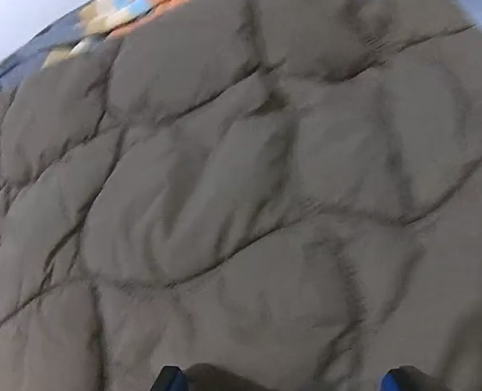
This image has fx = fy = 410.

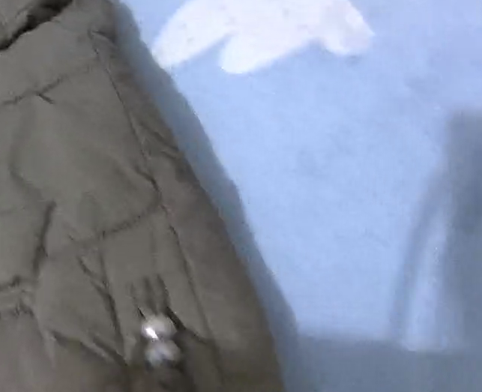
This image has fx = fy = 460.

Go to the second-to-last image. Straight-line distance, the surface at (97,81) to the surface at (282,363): 22 cm.
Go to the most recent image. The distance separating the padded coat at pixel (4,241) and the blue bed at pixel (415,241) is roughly 17 cm.
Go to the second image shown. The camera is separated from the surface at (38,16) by 26 cm.
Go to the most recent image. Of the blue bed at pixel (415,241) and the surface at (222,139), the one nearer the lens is the blue bed at pixel (415,241).
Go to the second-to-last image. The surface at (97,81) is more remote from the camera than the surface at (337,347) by 13 cm.
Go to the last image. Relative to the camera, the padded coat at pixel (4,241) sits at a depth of 18 cm.
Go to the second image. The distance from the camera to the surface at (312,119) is 20 cm.
